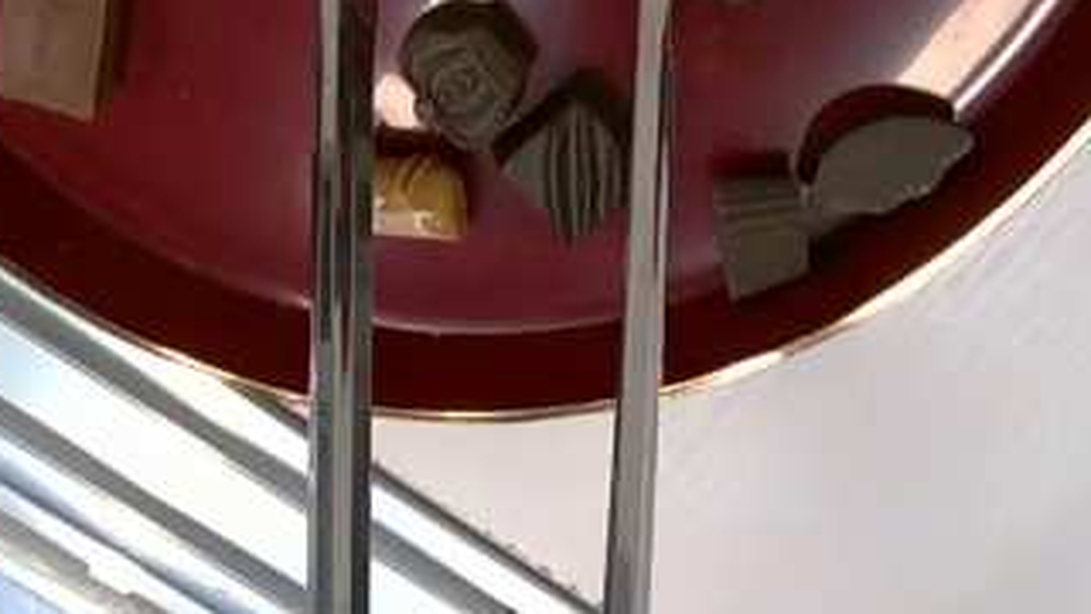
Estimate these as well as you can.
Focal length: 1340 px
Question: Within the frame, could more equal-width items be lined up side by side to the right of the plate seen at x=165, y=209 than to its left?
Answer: yes

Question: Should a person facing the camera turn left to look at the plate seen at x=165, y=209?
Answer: no

